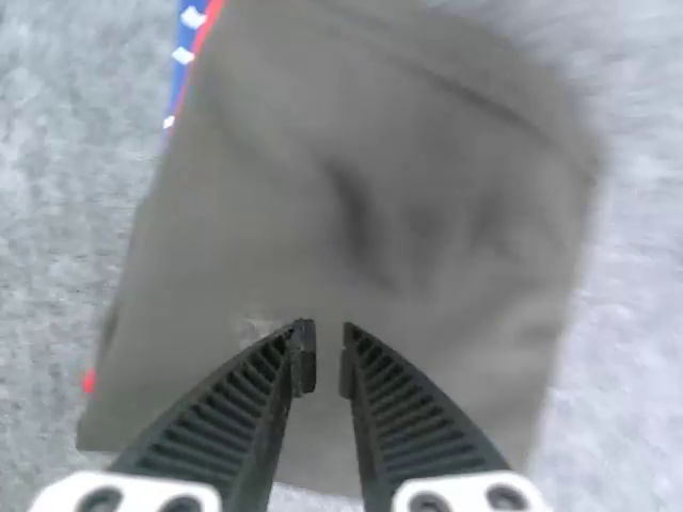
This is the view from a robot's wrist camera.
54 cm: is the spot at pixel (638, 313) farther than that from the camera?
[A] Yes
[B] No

[B]

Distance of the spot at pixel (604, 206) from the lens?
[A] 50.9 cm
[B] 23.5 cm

[B]

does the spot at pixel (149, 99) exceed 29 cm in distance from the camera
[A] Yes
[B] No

[B]

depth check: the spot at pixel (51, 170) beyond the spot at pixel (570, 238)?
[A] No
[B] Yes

[A]

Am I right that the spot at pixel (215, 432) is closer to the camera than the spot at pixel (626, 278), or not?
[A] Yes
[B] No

[A]

